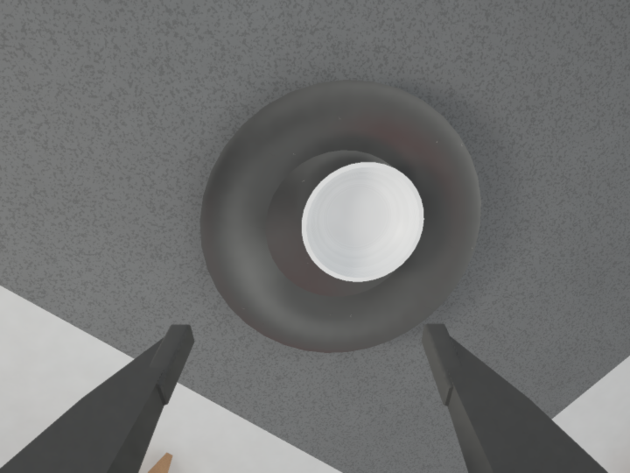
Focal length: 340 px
Along the viewing direction, how far away is the spot at pixel (308, 37), in metres?
0.208
how far is the plate @ (277, 194) from the spot at pixel (179, 236) in real life
(Unit: metres)
0.075
In this picture, how far from the camera is the spot at pixel (179, 236), in metres?
0.239
Say the depth of the plate @ (277, 194). (Unit: metres)
0.234
